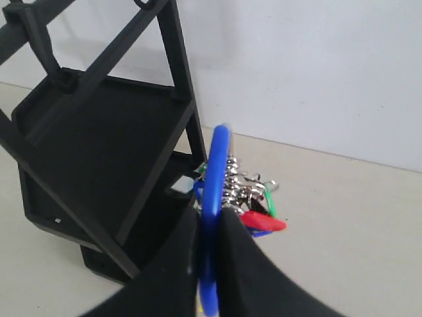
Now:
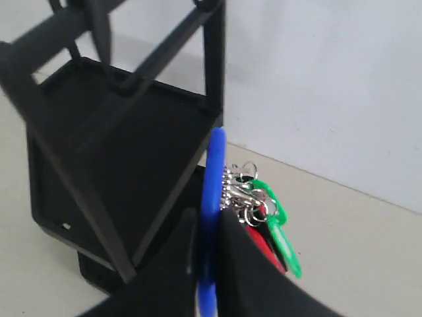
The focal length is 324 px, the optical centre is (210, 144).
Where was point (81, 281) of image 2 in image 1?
[84, 271]
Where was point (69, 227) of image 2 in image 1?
[59, 221]
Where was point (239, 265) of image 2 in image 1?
on the gripper
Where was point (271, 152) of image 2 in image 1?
[253, 132]
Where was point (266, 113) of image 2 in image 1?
[240, 95]
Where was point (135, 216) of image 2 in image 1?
[117, 203]
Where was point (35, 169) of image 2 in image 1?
[24, 173]
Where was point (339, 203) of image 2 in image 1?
[320, 171]
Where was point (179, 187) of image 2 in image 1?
[156, 172]
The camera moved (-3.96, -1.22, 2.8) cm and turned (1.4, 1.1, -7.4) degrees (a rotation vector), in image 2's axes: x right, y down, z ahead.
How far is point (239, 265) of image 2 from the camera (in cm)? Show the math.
Match in image 1: it moves with the camera, so can't triangulate
Depth ~ 8.0 cm
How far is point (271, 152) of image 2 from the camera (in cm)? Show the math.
Match in image 1: (253, 132)
Lens distortion: small
Without the rotation = (253, 132) rotated by (-1.4, -1.1, 7.4) degrees = (247, 145)
Parallax in x = 247 - 271 = -24 px
Pixels from centre = 247 - 210 = 37 px
Depth = (focal length * move right - pixels from centre * move ahead) / parallax = (324 * (-3.96) - 37 * 2.8) / (-24) = (-1283.04 - 103.6) / (-24) = -1386.64 / (-24) = 57.8 cm
